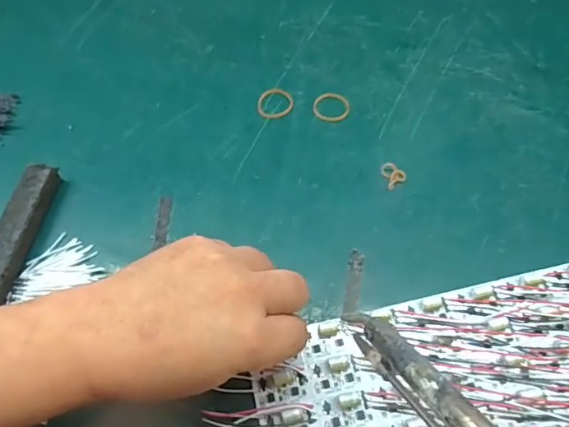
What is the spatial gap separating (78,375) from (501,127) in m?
0.353

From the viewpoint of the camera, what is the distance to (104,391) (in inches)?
8.45

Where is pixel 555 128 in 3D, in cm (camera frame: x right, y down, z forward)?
(21.8, -6.8, 38.4)

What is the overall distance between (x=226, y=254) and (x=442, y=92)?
263 millimetres

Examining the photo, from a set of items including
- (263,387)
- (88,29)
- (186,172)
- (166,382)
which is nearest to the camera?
(166,382)

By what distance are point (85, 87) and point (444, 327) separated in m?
0.355

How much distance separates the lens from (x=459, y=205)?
34.9cm

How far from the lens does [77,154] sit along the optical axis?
0.384 metres

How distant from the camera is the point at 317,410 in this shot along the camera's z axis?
281 millimetres

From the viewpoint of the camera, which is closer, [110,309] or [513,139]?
[110,309]

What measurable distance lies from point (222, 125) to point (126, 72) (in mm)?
109

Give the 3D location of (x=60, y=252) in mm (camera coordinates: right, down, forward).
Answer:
(-162, 28, 339)

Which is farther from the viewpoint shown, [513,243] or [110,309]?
[513,243]

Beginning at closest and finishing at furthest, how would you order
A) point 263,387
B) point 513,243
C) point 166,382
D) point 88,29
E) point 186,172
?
point 166,382 < point 263,387 < point 513,243 < point 186,172 < point 88,29

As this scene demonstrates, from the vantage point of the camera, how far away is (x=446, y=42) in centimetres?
43.8

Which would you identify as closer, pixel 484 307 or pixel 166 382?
pixel 166 382

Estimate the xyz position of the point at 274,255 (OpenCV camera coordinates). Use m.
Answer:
(-0.007, 0.030, 0.334)

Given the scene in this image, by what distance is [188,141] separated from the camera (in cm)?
38.6

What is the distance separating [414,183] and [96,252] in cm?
24.1

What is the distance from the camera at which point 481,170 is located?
1.197ft

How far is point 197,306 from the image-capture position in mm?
225

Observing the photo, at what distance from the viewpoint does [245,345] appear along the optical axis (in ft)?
0.731

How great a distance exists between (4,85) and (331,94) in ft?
0.944
